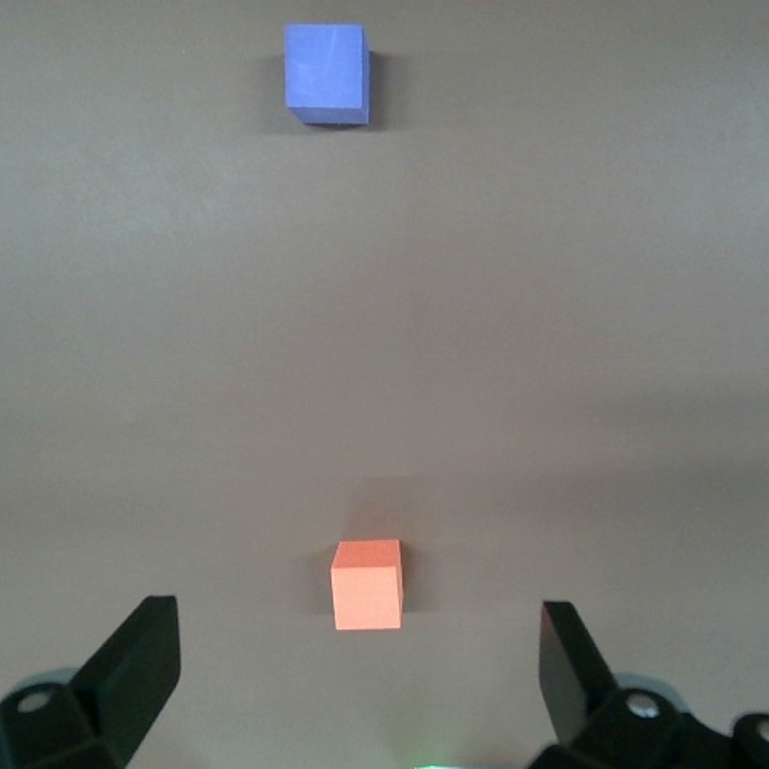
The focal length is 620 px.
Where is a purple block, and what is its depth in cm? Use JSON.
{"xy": [326, 72], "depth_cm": 47.9}
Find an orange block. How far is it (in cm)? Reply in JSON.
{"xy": [367, 585], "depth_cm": 56.8}
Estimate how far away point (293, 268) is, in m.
0.567
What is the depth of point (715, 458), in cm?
59.2
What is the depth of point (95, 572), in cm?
63.5
